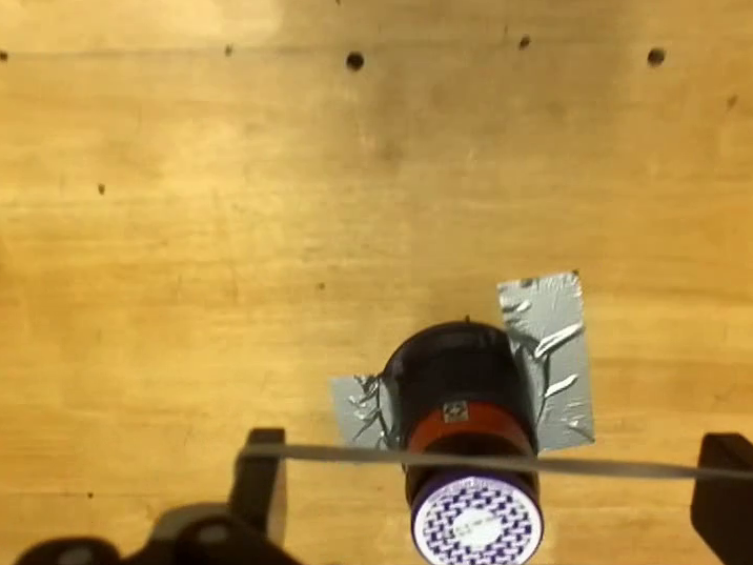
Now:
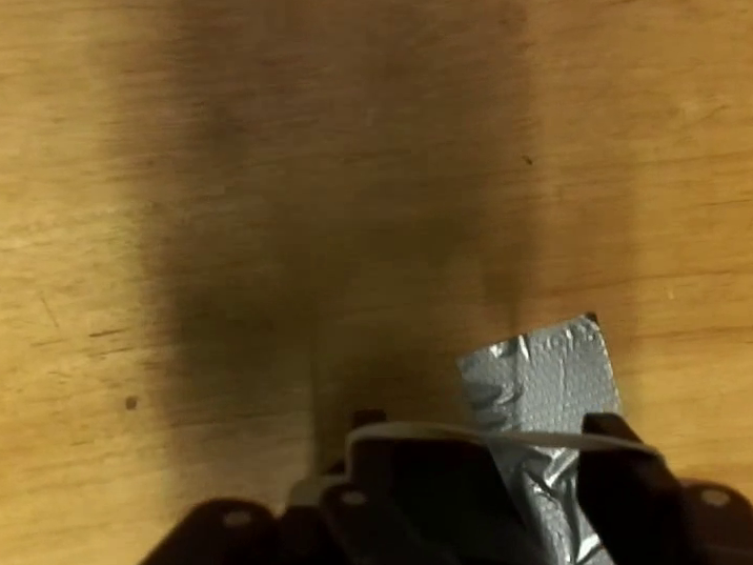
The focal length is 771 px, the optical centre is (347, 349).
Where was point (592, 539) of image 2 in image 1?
[557, 385]
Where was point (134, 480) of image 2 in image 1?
[317, 324]
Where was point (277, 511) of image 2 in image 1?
[390, 352]
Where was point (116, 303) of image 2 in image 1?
[320, 235]
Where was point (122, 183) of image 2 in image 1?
[332, 174]
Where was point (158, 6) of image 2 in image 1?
[365, 85]
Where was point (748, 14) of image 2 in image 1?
[696, 120]
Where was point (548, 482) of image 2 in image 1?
[536, 354]
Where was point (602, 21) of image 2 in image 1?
[610, 116]
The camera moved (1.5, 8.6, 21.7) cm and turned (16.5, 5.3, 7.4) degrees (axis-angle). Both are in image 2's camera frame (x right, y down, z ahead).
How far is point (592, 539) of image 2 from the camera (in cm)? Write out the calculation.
Match in image 1: (557, 385)
Lens distortion: small
With the camera's turn undone = (557, 385) rotated by (-16.5, -5.3, -7.4) degrees = (508, 589)
Disparity in x = 508 − 592 = -84 px
Pixels from centre = 508 − 347 = 161 px
Depth = (focal length × move right − pixels from centre × move ahead) ÷ disparity = (771 × 1.5 − 161 × 21.7) ÷ (-84) = (1156.5 − 3493.7) ÷ (-84) = -2337.2 ÷ (-84) = 27.8 cm
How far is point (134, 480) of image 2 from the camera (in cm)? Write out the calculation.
Match in image 1: (317, 324)
Lens distortion: small
With the camera's turn undone = (317, 324) rotated by (-16.5, -5.3, -7.4) degrees = (254, 560)
Disparity in x = 254 − 134 = 120 px
Pixels from centre = 254 − 347 = -93 px
Depth = (focal length × move right − pixels from centre × move ahead) ÷ disparity = (771 × 1.5 − (-93) × 21.7) ÷ 120 = (1156.5 − (-2018.1)) ÷ 120 = 3174.6 ÷ 120 = 26.5 cm
